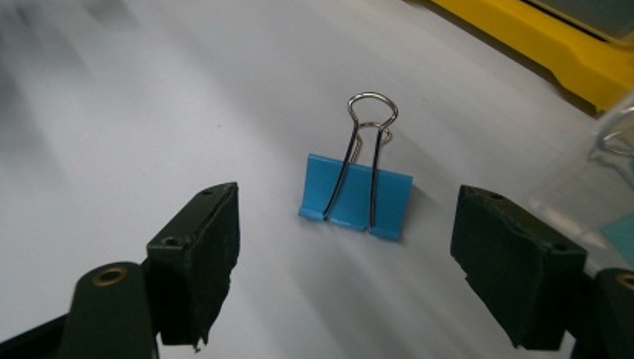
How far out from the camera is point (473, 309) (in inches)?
4.85

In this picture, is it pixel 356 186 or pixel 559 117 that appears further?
pixel 559 117

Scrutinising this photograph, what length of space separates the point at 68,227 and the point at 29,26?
0.521 ft

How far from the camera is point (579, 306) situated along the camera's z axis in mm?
64

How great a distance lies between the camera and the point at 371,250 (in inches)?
5.35

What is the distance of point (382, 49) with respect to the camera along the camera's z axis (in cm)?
18.2

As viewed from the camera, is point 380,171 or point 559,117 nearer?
point 380,171

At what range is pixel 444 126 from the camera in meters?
0.158

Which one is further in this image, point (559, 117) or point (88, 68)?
point (88, 68)

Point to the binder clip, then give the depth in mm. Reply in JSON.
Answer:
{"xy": [356, 197], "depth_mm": 132}

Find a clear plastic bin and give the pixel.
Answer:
[613,140]

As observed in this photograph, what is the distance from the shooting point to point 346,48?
184 mm

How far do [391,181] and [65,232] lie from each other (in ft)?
0.489

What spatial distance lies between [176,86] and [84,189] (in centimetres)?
7.1

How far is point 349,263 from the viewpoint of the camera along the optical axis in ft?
0.442

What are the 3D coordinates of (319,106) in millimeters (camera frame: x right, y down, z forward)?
(1, -37, 169)

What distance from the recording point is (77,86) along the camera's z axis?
7.51 inches

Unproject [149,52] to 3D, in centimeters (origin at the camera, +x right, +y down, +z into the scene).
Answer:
(-10.0, -7.6, 19.7)

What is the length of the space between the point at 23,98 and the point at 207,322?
0.205 metres
